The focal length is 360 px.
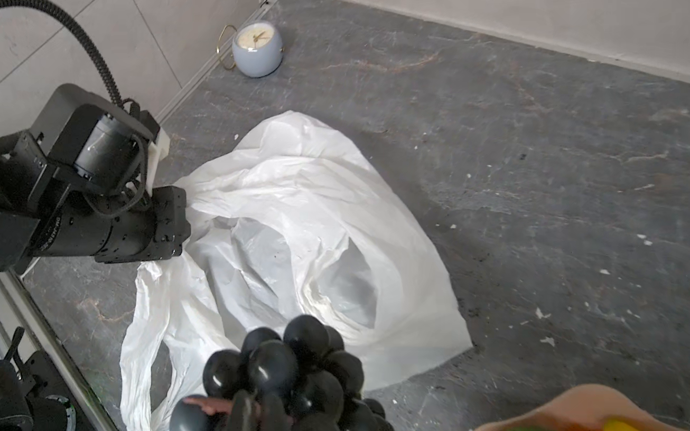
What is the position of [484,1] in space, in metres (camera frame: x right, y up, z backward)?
(0.195, 0.296, -0.580)

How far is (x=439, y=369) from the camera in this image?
39.1 centimetres

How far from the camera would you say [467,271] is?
0.433 meters

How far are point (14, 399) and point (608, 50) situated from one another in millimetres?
781

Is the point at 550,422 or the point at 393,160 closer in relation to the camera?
the point at 550,422

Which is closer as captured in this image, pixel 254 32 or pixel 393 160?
pixel 393 160

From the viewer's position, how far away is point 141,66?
0.581 metres

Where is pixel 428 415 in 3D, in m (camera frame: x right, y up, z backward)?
(0.073, -0.179, -0.373)

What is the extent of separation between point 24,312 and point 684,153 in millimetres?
847

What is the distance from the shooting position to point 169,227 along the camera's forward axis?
1.012 ft

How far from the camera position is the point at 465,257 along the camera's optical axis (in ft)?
1.445

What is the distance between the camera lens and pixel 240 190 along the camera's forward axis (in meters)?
0.343

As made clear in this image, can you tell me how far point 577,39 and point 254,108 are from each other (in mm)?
457

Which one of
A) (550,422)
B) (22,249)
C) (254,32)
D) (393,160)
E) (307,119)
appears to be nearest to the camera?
(22,249)

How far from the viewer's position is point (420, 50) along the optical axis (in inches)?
23.23

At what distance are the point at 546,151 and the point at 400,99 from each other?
189 millimetres

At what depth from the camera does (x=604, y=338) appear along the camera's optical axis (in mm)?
400

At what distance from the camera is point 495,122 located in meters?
0.518

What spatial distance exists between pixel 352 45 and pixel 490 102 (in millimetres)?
234

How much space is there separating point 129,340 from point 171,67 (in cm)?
51.9

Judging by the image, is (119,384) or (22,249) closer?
(22,249)

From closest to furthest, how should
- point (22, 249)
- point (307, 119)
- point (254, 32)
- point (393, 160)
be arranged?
point (22, 249) < point (307, 119) < point (393, 160) < point (254, 32)

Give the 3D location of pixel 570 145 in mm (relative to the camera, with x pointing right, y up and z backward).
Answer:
(255, 79, -496)
